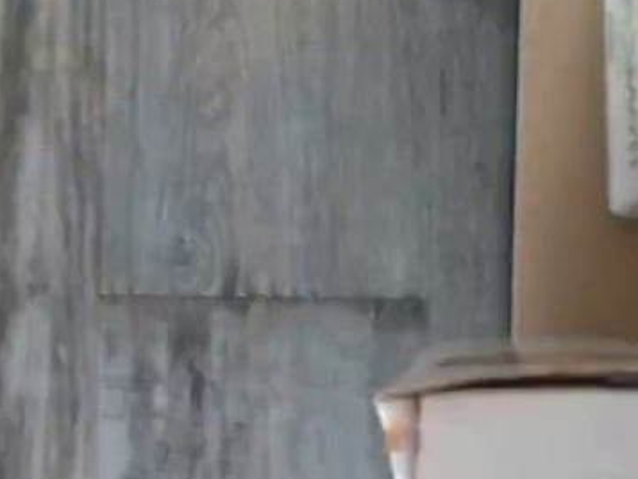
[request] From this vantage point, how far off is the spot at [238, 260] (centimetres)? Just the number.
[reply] 43.6
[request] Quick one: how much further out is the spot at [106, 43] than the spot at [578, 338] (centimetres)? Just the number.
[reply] 10.7
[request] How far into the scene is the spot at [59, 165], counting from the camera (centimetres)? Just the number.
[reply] 44.7
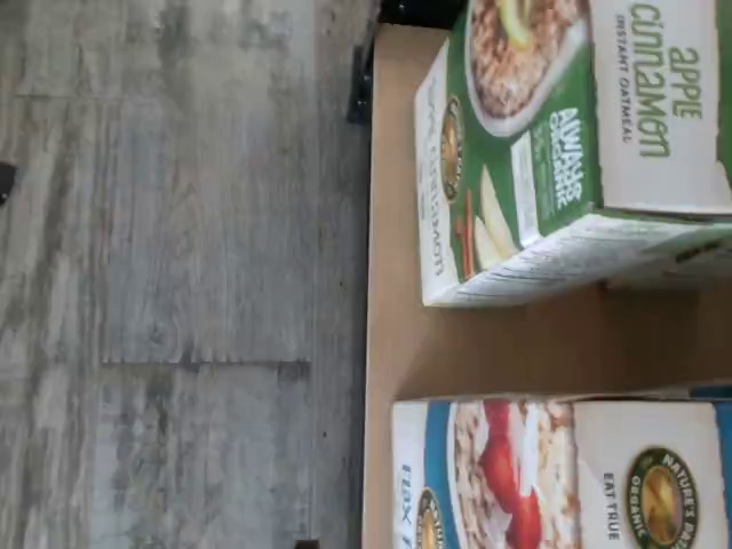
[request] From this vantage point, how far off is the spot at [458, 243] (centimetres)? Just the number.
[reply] 31.4
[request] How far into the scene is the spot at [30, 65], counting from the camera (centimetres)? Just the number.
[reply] 47.0
